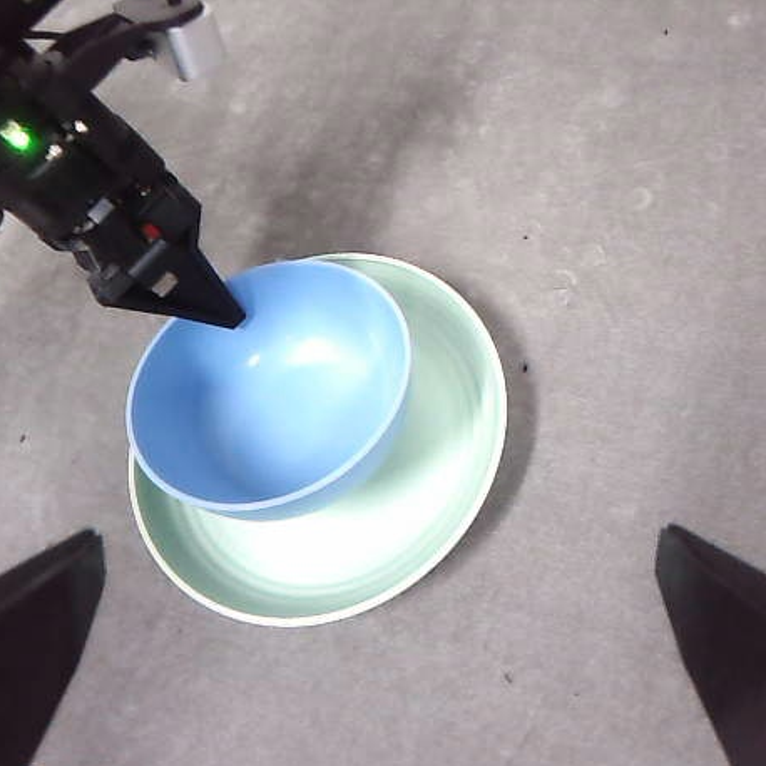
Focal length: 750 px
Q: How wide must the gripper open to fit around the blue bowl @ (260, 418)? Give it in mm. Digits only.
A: 136
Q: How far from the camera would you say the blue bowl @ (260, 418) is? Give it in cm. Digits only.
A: 39.8
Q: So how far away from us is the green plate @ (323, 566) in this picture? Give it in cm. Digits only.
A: 36.8
